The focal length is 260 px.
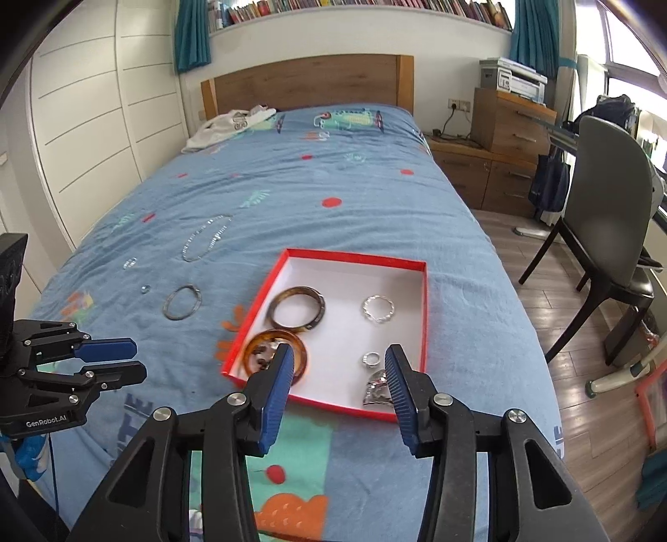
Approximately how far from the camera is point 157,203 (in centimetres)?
66.3

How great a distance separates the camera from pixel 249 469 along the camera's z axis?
191mm

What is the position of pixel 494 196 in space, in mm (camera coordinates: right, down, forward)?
(1035, -592, 1425)

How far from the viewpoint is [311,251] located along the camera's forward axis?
14.29 inches

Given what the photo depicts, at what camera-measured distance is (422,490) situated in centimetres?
16.6

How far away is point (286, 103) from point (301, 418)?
188.7 cm

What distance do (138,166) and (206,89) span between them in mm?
794

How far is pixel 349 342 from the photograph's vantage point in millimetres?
299

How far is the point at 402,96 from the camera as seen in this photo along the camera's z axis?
1345 millimetres

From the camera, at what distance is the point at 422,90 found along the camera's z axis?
1326mm

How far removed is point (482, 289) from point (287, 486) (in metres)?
0.358

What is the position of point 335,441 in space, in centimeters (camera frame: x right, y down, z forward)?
(-0.4, 14.9, 21.2)

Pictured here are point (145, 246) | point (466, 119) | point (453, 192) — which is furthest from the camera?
point (466, 119)

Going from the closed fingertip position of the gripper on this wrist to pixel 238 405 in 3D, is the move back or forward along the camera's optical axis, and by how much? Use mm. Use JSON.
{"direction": "back", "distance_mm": 60}

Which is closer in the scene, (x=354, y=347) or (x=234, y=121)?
(x=354, y=347)

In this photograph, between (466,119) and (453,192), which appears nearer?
(453,192)

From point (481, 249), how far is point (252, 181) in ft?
2.074

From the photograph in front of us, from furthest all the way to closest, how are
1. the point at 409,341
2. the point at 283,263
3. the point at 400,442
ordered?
the point at 283,263 > the point at 409,341 > the point at 400,442

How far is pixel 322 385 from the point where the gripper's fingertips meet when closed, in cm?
15.3

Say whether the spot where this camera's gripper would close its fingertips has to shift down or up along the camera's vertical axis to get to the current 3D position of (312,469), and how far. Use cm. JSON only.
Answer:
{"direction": "down", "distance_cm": 13.3}

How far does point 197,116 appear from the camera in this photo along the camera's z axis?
5.139 ft

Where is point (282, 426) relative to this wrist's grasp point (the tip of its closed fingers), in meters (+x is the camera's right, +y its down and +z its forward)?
(-0.059, 0.106, 0.097)

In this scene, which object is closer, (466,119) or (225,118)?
(225,118)

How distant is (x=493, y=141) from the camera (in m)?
1.183

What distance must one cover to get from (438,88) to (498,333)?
180.6 cm

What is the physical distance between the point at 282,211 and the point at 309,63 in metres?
1.507

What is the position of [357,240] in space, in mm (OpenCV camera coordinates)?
(30, -75, 435)
